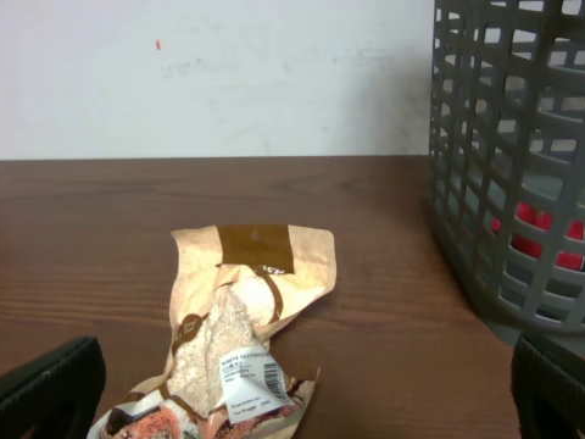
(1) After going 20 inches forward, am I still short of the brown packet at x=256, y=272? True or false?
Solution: False.
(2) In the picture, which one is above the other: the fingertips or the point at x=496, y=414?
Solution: In the picture, the fingertips are above the point at x=496, y=414.
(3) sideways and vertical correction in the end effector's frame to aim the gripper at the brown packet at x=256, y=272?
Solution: The gripper should go 1.1 inches left and 4.4 inches down.
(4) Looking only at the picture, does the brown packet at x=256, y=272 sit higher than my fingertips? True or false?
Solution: True.
